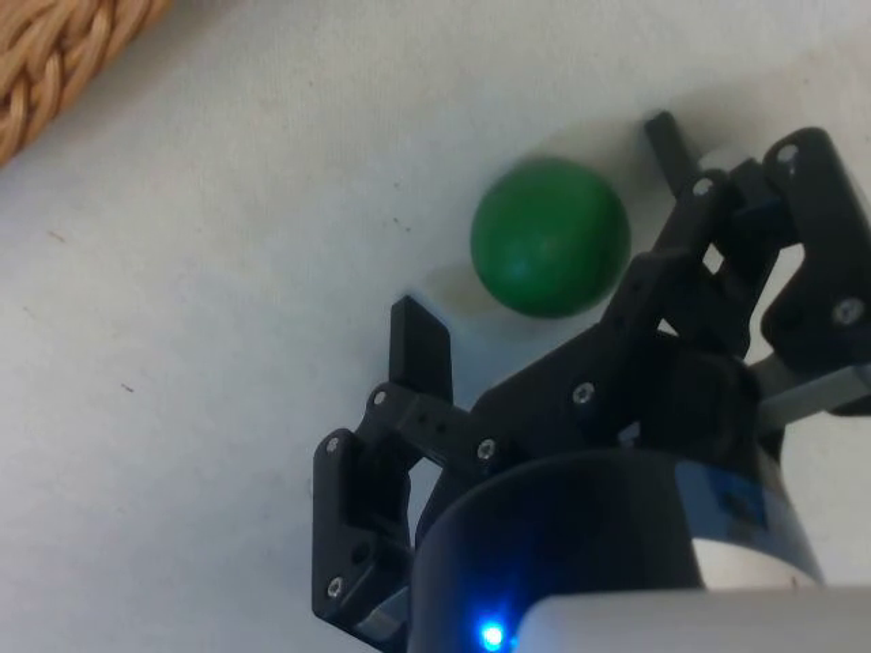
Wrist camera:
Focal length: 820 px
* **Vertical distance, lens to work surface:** 8 in
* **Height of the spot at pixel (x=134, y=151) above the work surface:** 0 in
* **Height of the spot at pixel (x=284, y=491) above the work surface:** 0 in
